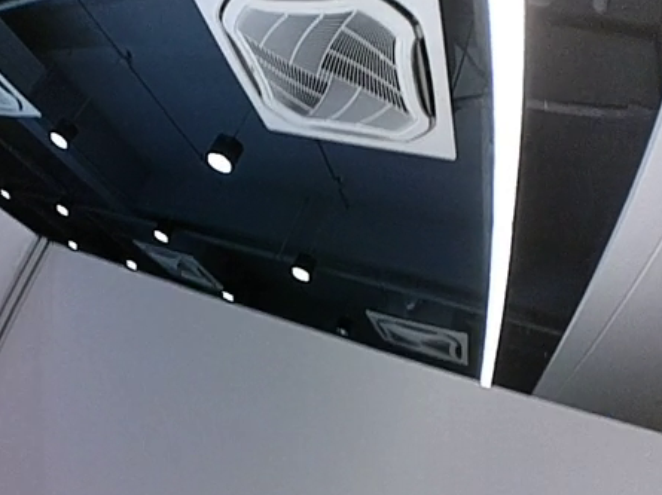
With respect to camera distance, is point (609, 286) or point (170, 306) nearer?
point (170, 306)

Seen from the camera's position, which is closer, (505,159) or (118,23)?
(505,159)

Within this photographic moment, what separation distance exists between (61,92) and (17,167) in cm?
162.8

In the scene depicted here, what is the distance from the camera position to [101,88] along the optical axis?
3217 millimetres

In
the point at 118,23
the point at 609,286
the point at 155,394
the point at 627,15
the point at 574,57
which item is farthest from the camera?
the point at 118,23

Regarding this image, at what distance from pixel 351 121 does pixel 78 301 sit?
1544 millimetres

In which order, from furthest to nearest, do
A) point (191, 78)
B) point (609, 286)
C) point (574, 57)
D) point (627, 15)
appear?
point (191, 78) → point (609, 286) → point (574, 57) → point (627, 15)

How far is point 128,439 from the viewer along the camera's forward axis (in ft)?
2.321

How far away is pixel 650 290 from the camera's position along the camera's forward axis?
212.4 centimetres

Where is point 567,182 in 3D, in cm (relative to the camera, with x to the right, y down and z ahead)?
(119.4, -33.7, 239.8)

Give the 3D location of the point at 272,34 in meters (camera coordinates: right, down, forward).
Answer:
(-0.211, -0.811, 1.836)

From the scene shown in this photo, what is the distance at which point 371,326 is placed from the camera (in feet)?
15.765

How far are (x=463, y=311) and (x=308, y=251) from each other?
1339 millimetres

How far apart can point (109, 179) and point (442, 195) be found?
8.750 feet

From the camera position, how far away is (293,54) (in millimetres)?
1899

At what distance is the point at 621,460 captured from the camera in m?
0.527

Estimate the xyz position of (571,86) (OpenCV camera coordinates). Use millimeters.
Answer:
(993, -662, 1888)

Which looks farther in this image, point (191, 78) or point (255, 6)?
point (191, 78)

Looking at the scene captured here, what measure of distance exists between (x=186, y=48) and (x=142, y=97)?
68.4cm

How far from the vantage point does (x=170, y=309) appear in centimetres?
79.9

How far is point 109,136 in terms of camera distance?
12.536 feet

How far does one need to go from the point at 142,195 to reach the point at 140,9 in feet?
7.134

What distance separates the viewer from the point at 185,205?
436.9 cm
